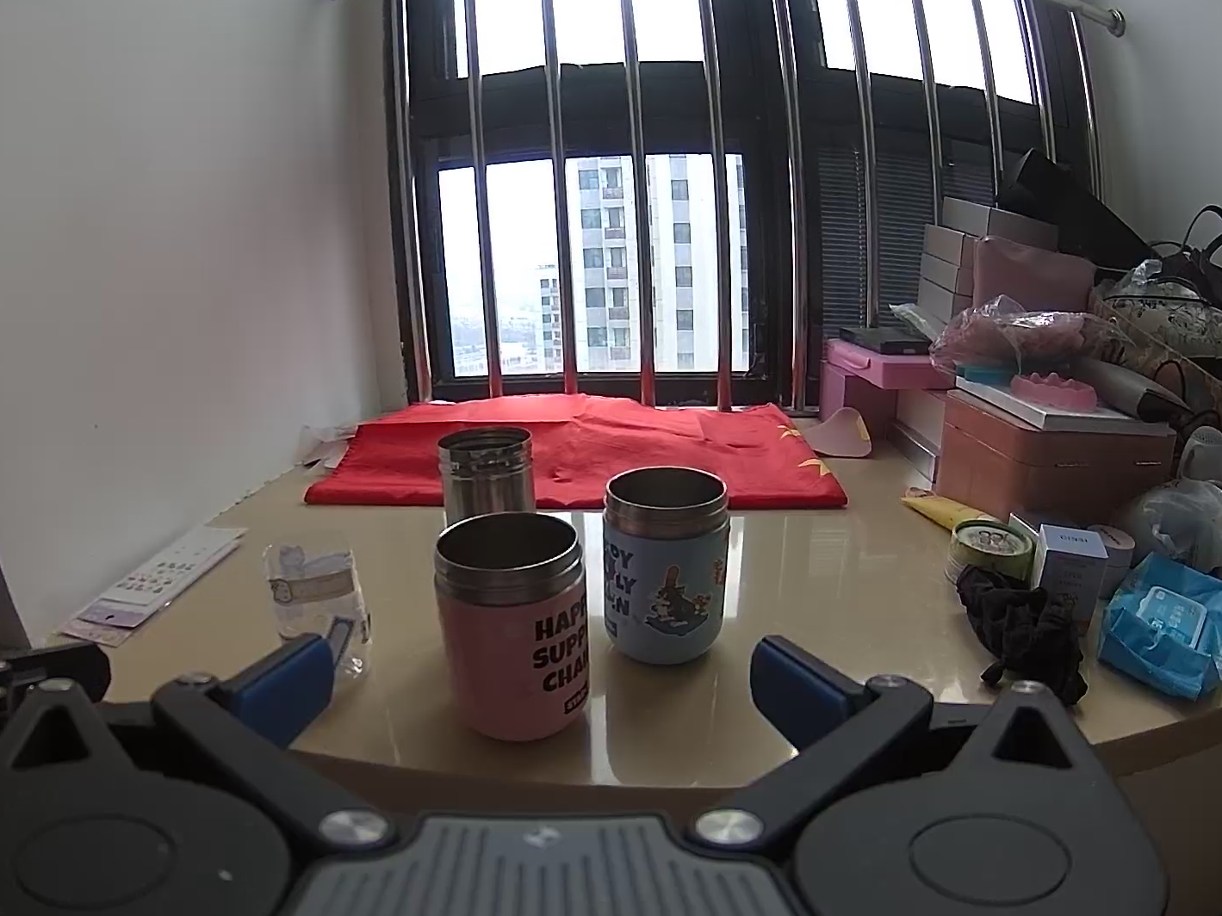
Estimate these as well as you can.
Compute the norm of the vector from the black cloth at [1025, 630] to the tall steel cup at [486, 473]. 38.1 cm
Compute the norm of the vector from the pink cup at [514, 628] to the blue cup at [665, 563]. 11.1 cm
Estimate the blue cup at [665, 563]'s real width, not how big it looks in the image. 7.9 cm
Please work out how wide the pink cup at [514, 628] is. 7.8 cm
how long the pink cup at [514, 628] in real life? 13.4 cm
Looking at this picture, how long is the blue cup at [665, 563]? 13.6 cm
